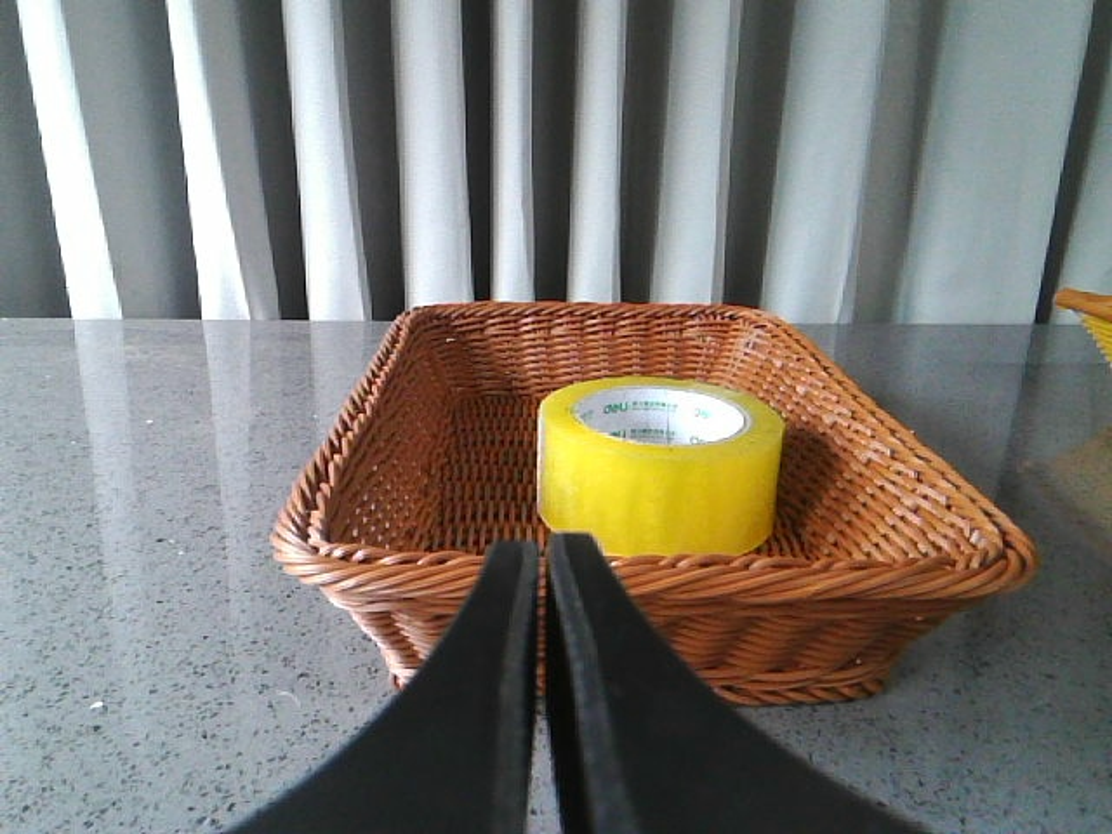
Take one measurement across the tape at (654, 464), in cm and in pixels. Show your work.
Real size ≈ 10.5 cm
Edges: (537, 466), (777, 466)
Apparent size = 777 − 537 = 240 px
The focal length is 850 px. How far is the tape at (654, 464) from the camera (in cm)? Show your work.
Distance from the camera = focal length × real size / apparent size = 850 × 10.5 / 240 = 37.2 cm
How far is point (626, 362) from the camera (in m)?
0.56
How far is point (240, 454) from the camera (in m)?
0.50
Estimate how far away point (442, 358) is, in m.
0.55
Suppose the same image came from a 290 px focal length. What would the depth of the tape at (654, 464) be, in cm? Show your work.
Distance from the camera = focal length × real size / apparent size = 290 × 10.5 / 240 = 12.7 cm
